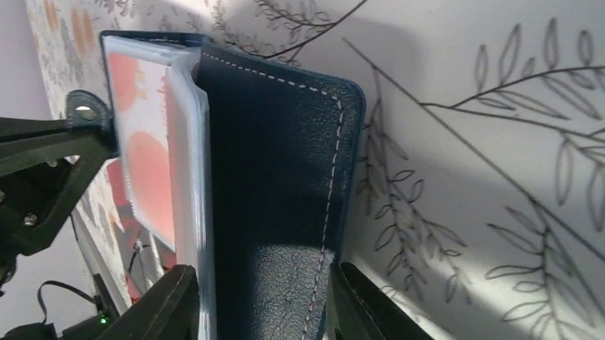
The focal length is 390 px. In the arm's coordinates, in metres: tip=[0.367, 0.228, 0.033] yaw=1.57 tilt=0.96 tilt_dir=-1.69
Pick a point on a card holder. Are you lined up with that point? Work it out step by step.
Card holder: pixel (286, 111)
Going straight down, the gripper lands at: (282, 276)
Error right in the picture ≈ -0.006 m
Error up in the picture ≈ 0.041 m
Picture right, in the arm's axes = (cos(yaw), sin(yaw)) = (cos(1.57), sin(1.57)) = (0.001, 1.000)
Picture up, in the arm's axes = (-sin(yaw), cos(yaw)) = (-1.000, 0.001)
Move = error right × picture right + error up × picture up = -0.006 × (0.001, 1.000) + 0.041 × (-1.000, 0.001) = (-0.041, -0.006) m
Goal = tip + move = (0.367, 0.228) + (-0.041, -0.006) = (0.326, 0.222) m
Length of the move = √((-0.041)² + (-0.006)²) = 0.041 m
Lined up (within 0.02 m)? 0.041 ≥ 0.02, so no
